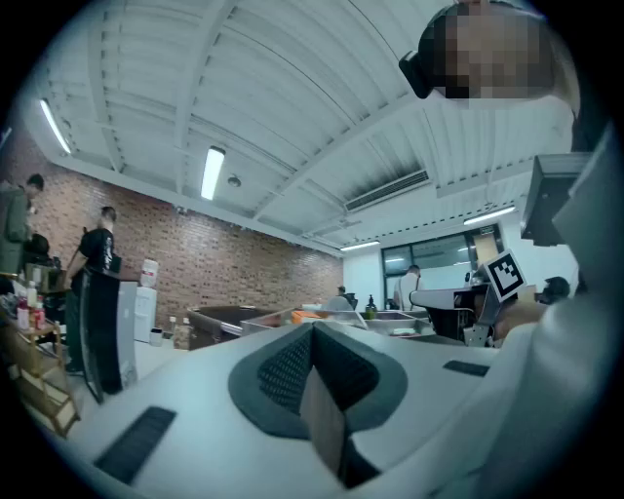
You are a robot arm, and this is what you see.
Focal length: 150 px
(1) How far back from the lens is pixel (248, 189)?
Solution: Approximately 3.09 metres
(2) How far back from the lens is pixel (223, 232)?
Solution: Approximately 3.65 metres
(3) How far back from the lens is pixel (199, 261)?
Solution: Approximately 3.11 metres
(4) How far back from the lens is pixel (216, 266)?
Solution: Approximately 3.35 metres
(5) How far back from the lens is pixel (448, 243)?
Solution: Approximately 3.70 metres
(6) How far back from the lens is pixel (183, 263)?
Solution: Approximately 2.86 metres
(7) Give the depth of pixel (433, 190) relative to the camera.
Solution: Approximately 1.95 metres
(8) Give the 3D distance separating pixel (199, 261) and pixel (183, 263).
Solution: Approximately 0.39 metres
